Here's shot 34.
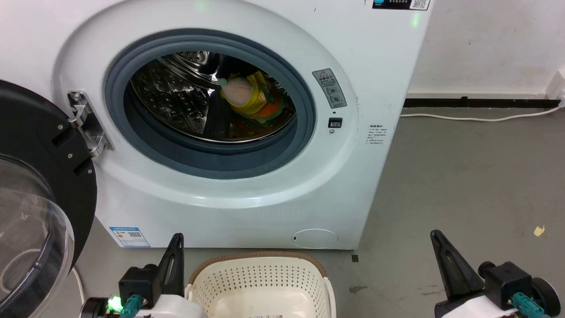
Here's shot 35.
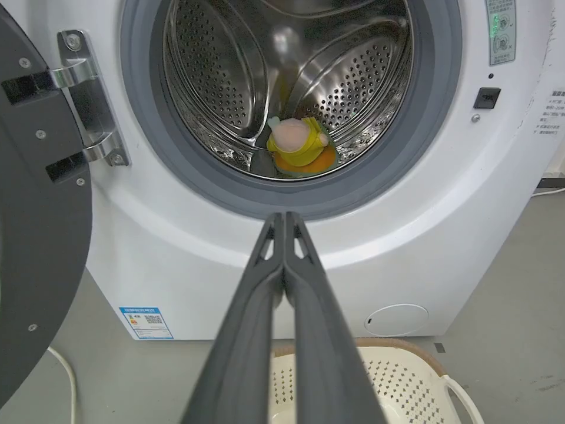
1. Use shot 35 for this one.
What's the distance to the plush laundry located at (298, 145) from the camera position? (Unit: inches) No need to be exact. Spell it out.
Twenty-two inches.
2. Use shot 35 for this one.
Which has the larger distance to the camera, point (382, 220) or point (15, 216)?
Point (382, 220).
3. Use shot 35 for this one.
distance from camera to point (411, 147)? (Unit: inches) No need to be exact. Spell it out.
Thirteen inches.
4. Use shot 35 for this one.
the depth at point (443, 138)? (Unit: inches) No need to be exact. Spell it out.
Thirteen inches.
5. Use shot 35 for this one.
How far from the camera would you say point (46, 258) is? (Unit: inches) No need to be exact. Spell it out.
Eleven inches.
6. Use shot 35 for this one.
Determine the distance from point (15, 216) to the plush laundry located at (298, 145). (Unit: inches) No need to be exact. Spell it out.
Seventeen inches.
